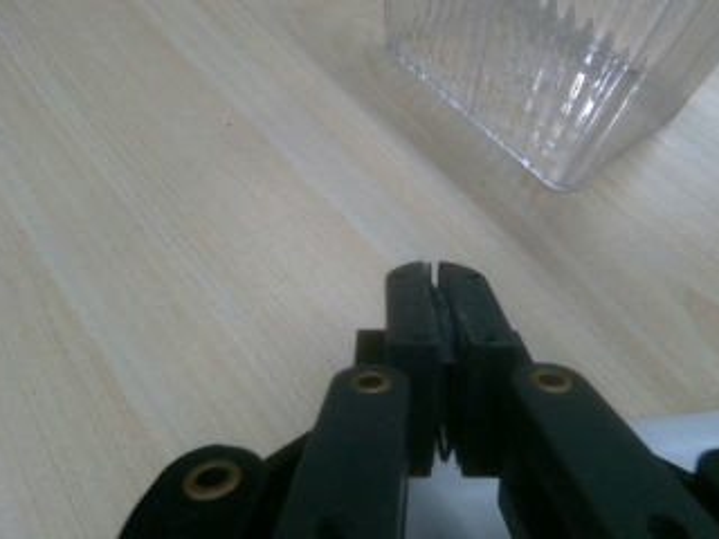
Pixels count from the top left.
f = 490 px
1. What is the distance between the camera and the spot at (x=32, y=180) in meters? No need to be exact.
0.17 metres
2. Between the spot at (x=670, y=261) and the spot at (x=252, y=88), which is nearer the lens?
The spot at (x=670, y=261)
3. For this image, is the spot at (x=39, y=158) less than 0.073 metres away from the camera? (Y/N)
N
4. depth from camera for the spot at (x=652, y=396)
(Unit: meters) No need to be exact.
0.13 metres
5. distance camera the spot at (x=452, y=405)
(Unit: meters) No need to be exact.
0.08 metres
